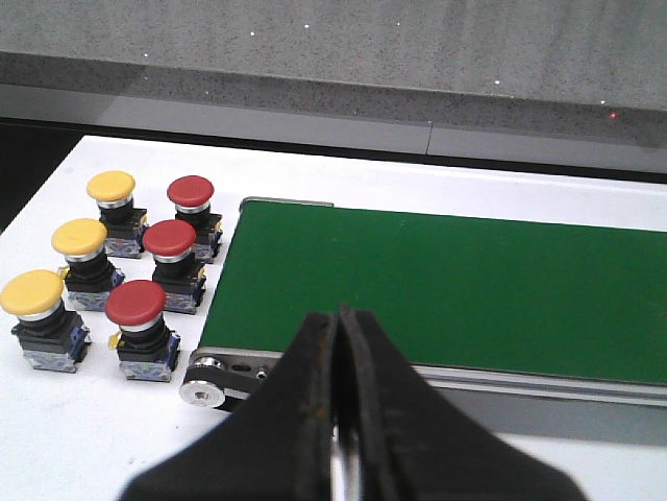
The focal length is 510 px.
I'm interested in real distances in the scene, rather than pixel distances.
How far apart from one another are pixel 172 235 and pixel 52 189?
9.20 inches

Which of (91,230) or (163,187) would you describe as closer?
(91,230)

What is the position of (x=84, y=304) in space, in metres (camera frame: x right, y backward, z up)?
(-0.203, -0.419, -0.063)

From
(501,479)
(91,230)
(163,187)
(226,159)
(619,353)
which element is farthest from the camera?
(226,159)

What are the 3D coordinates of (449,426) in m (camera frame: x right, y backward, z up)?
(0.016, -0.070, -0.027)

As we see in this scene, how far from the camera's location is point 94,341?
0.403 m

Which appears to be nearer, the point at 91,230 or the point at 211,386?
the point at 211,386

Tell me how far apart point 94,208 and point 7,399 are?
0.212 meters

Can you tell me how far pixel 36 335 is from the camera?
1.166 ft

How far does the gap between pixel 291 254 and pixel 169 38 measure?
0.368 m

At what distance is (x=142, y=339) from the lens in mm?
350

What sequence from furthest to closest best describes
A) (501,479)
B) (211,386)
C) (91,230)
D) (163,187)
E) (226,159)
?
1. (226,159)
2. (163,187)
3. (91,230)
4. (211,386)
5. (501,479)

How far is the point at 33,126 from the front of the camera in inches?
24.82

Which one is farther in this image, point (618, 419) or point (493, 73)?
point (493, 73)

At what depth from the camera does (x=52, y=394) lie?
368 millimetres

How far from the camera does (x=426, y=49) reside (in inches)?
24.61

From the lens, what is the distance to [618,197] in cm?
57.3

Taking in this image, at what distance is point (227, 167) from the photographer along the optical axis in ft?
1.914

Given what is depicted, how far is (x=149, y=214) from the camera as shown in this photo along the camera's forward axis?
0.517 m

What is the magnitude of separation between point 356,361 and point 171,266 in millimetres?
330

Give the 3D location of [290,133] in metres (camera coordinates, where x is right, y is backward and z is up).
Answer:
(-0.052, -0.601, 0.111)

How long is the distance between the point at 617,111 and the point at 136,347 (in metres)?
0.512

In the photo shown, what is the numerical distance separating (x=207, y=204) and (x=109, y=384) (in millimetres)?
159
